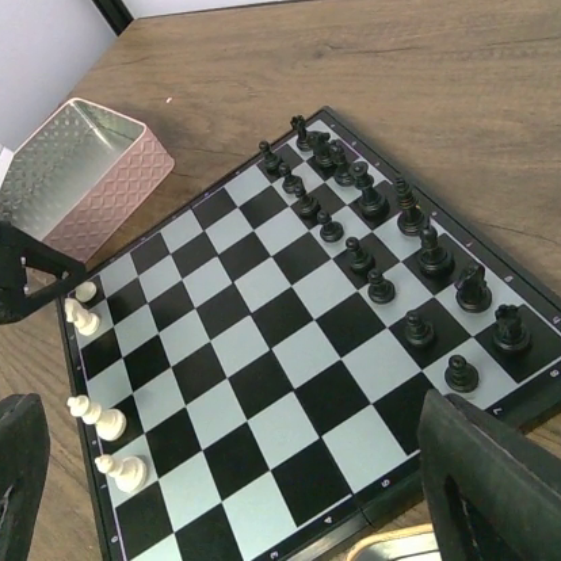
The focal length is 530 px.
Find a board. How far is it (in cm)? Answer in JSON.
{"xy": [267, 385], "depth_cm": 31.2}
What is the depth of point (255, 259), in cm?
37.4
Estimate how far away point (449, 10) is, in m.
0.47
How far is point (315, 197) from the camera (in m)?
0.38
